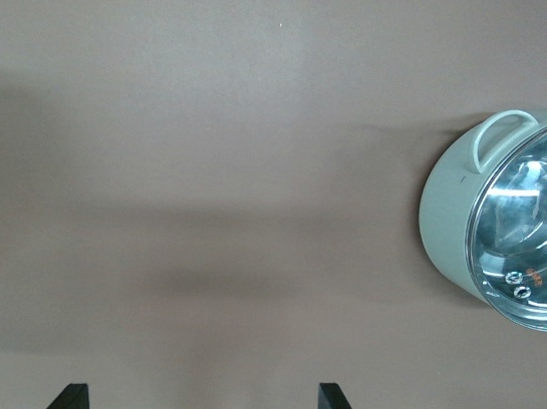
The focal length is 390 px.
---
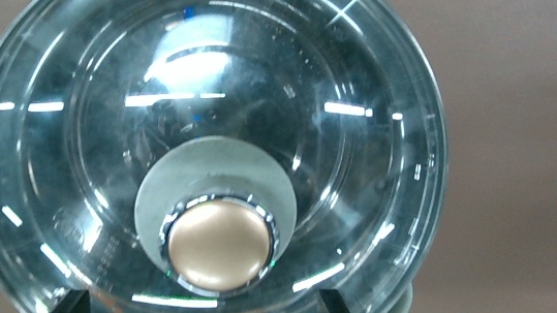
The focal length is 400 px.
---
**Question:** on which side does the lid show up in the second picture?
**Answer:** left

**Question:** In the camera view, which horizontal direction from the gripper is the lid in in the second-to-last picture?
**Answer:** right

